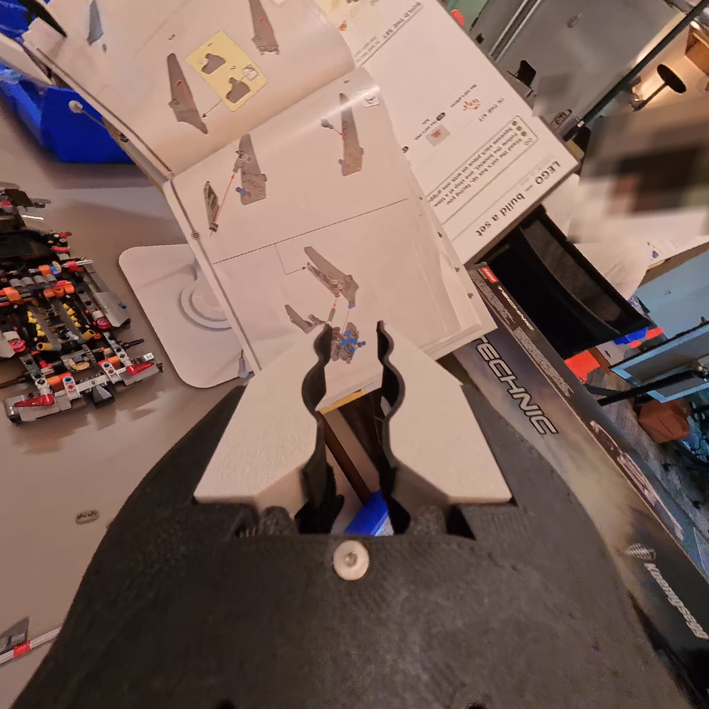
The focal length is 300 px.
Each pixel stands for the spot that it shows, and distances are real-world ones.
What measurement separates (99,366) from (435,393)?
14.29 inches

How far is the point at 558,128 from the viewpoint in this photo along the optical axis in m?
4.022

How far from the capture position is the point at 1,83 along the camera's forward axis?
384mm

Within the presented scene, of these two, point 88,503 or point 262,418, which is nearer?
point 262,418

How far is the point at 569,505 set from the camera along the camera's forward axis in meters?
0.062

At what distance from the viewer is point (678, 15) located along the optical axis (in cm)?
409.7

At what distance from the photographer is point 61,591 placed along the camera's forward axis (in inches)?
9.45

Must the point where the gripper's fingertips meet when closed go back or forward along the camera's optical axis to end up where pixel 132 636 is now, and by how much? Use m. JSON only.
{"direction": "back", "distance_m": 0.111}

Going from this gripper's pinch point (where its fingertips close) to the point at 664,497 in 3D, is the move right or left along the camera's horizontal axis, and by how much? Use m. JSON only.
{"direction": "right", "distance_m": 0.277}

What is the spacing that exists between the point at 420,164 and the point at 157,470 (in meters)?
0.311

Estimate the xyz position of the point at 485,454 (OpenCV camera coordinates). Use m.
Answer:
(0.032, 0.024, 0.072)

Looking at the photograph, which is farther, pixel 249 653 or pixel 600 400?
pixel 600 400

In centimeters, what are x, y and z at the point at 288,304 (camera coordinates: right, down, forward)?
(-5.8, -4.4, 25.9)

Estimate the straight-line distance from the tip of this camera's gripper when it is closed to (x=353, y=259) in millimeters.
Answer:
132

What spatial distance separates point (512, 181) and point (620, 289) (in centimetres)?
74.2

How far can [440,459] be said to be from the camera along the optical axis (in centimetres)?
7.1

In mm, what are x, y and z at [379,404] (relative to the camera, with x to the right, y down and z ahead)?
(33, 67, 398)

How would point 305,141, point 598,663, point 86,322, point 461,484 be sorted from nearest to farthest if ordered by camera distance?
point 598,663 < point 461,484 < point 305,141 < point 86,322

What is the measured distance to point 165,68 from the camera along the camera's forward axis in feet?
0.800

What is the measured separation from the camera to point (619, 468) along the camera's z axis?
0.825 feet

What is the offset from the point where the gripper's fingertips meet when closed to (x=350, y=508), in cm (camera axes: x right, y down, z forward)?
(-0.5, 21.8, 24.0)

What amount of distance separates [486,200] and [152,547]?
32.6 cm

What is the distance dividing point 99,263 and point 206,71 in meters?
0.270

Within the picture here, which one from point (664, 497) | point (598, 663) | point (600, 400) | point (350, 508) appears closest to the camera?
point (598, 663)

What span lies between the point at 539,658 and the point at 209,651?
44mm

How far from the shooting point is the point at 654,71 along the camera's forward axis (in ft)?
12.927

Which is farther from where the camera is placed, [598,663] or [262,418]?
[262,418]
